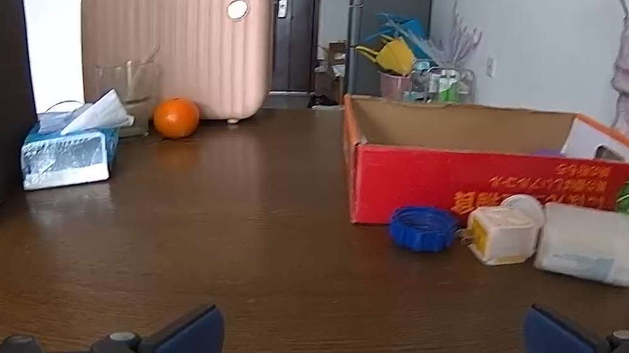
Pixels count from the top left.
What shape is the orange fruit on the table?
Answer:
It is round, like a ball.
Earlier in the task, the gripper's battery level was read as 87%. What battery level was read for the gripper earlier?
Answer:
The gripper's battery level was read as 87%.
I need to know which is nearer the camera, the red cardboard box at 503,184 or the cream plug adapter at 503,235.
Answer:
That's the cream plug adapter.
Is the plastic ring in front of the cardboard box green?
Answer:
No, the ring in front of the box is blue.
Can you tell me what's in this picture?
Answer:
A brown tabletop holds a tissue pack, an orange fruit, an open red box and some small plastic items, with a pink suitcase behind them and the gripper's fingers at the bottom edge.
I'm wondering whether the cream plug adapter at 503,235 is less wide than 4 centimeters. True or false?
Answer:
False
